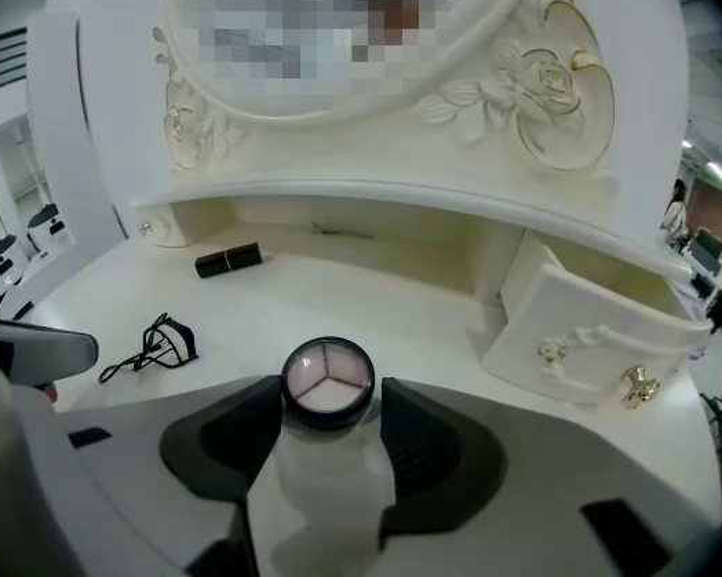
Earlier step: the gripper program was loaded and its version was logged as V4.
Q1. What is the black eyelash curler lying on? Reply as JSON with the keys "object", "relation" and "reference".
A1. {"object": "black eyelash curler", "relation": "on", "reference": "white tabletop"}

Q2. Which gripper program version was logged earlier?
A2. V4

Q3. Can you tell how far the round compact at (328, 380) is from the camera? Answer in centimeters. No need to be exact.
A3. 10 centimeters

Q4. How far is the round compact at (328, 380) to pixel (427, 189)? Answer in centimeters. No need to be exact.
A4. 12 centimeters

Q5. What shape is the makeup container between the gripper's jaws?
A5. It is round, with a dark rim.

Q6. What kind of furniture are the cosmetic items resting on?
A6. They are on a white dressing table with carved floral decoration.

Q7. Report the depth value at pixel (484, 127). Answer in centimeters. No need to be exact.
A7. 16 centimeters

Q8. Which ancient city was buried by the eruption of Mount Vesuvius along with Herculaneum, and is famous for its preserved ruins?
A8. Pompeii

